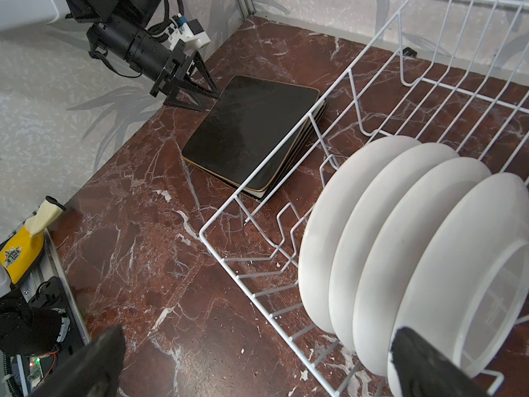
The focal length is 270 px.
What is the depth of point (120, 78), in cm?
65.1
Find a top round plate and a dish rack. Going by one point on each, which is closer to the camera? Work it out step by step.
Top round plate: at (415, 219), depth ~ 19.2 cm
Dish rack: at (522, 84), depth ~ 39.9 cm
Compare the depths: 19.2 < 39.9
Closer to the camera: top round plate
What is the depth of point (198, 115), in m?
0.614
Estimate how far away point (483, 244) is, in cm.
18.5
